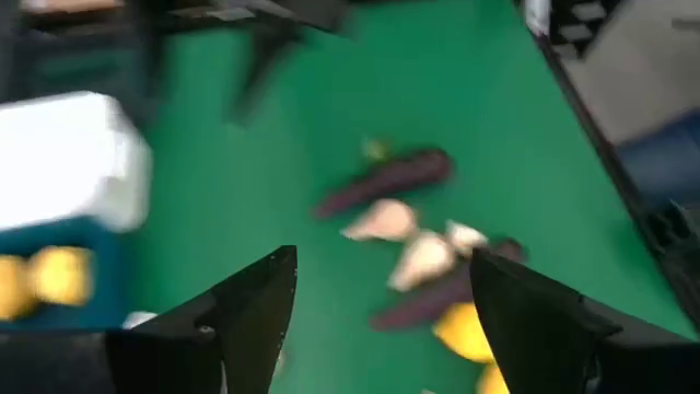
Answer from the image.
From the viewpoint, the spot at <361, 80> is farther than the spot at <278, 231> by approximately 8.4 cm.
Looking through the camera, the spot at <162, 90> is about 47.8 cm away.
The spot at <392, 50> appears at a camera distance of 49.4 cm.
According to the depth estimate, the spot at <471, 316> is 31.4 cm from the camera.
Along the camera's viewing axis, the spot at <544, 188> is 40.3 cm out.
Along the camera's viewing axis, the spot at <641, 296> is 35.3 cm out.
